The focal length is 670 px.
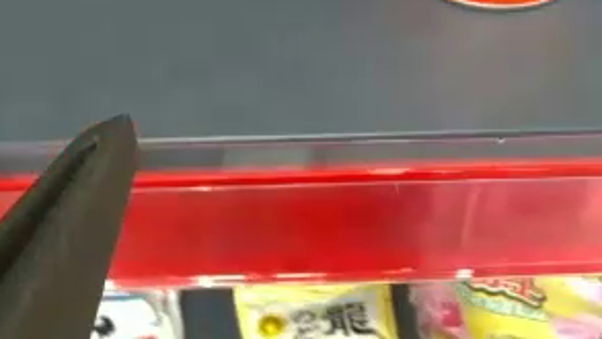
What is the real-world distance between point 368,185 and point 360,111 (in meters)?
0.019

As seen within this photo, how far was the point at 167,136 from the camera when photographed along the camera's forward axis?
16.8cm

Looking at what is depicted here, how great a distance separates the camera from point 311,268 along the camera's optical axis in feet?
0.601

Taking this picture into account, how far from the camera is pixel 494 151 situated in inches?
6.44

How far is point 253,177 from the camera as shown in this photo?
16.9 centimetres

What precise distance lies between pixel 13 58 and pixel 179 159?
0.058 metres

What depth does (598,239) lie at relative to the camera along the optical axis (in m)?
0.175

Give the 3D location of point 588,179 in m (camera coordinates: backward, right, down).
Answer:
(-0.164, 0.072, 0.003)

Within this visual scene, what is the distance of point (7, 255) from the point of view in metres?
0.093

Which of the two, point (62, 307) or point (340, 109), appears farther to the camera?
point (340, 109)

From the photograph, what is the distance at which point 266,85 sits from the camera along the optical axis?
0.568 ft

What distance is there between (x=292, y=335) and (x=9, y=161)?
1.194ft

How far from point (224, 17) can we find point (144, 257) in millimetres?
70

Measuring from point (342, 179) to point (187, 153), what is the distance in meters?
0.039

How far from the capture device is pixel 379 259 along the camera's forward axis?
180mm

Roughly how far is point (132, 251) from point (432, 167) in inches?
3.21

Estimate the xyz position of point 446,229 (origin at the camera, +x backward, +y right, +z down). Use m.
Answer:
(-0.174, 0.039, 0.015)

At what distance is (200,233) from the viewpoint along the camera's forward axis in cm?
17.7

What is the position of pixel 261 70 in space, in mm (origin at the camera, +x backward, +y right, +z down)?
(-176, -10, -26)

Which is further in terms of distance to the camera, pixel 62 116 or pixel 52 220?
pixel 62 116
